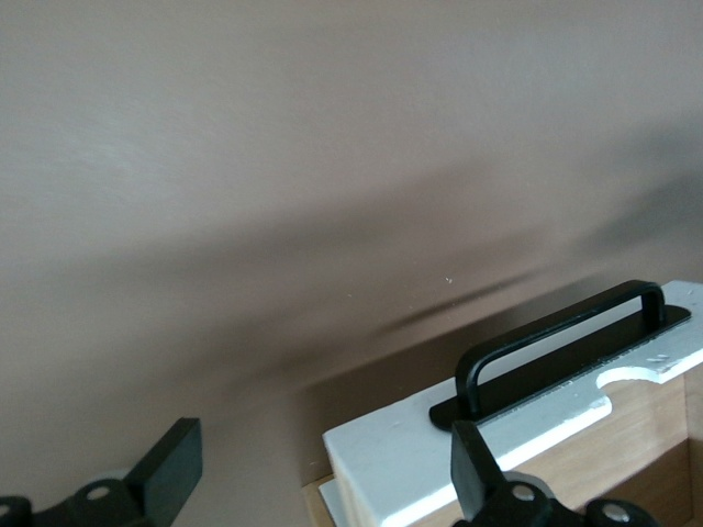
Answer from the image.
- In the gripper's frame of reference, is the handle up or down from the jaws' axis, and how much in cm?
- up: 2.4 cm
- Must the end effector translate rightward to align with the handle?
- yes
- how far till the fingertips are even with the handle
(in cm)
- 10.9 cm
